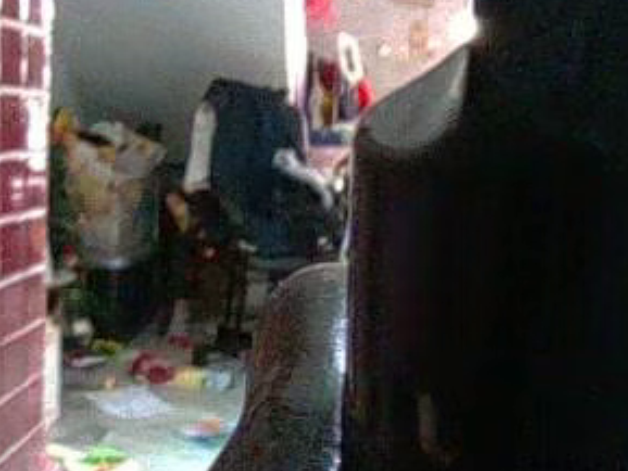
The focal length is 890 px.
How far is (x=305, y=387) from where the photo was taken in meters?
0.072

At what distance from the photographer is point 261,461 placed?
0.212ft

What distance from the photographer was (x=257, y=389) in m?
0.076

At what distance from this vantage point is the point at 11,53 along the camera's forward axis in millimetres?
681

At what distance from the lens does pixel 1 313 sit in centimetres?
70.0
